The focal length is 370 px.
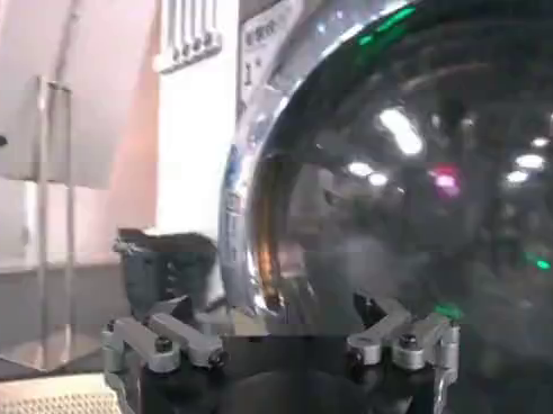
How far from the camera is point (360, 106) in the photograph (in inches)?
16.37

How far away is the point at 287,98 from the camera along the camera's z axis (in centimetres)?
38.4

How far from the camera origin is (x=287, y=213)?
1.450 feet

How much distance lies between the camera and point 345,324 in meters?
0.416

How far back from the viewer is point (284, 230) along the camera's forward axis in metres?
0.442

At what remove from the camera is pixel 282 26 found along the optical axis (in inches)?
20.84

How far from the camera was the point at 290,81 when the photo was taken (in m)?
0.381
